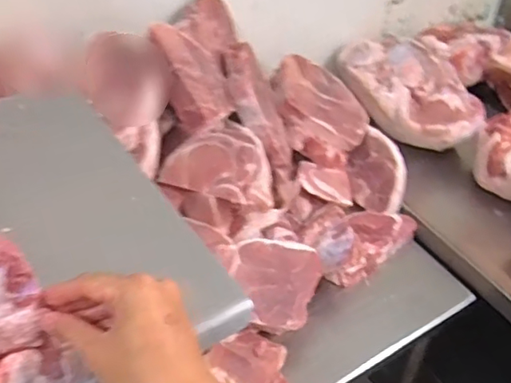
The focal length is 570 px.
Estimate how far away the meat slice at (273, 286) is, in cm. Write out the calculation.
Edges: (225, 263), (321, 263)
Actual size ≈ 14.6 cm
Size in pixels = 321 − 225 = 96 px
Distance = focal length × actual size / size in pixels = 570 × 14.6 / 96 = 86.7 cm
